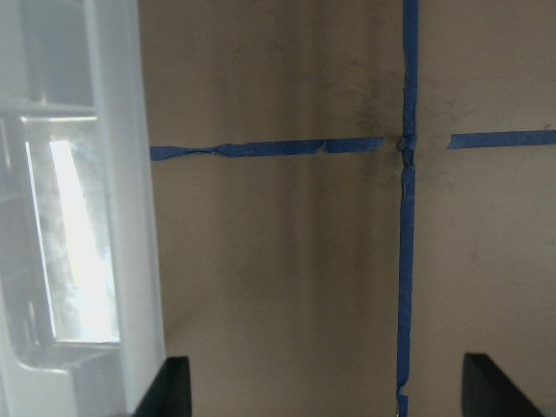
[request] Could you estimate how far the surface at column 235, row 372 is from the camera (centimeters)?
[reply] 36.1 cm
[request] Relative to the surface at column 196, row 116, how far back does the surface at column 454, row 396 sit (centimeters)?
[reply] 5.0 cm
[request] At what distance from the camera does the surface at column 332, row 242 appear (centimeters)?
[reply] 32.9 cm
